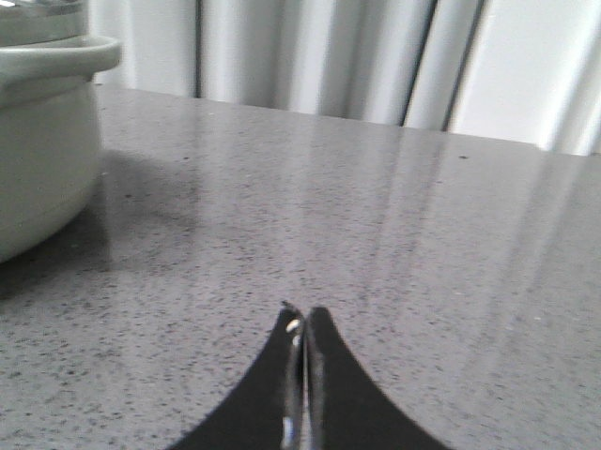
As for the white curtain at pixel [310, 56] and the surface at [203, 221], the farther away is the white curtain at pixel [310, 56].
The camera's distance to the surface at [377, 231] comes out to 35.5 cm.
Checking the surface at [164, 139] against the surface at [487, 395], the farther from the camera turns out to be the surface at [164, 139].
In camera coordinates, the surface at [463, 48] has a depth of 60.7 cm.
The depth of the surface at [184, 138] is 49.3 cm.
